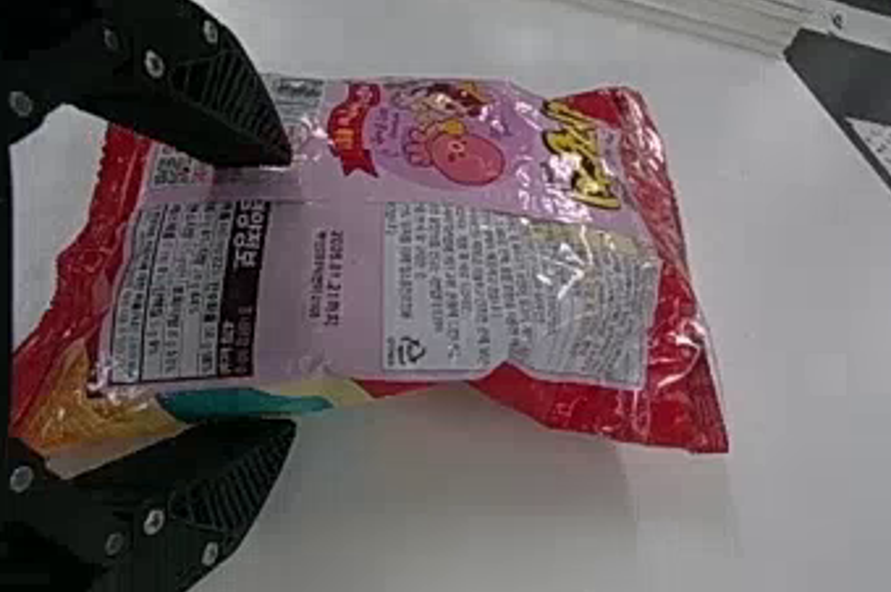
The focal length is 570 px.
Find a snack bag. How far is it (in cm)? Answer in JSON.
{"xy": [454, 250], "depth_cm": 17.7}
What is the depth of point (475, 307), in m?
0.169
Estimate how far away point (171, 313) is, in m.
0.156
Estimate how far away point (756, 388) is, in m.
0.268
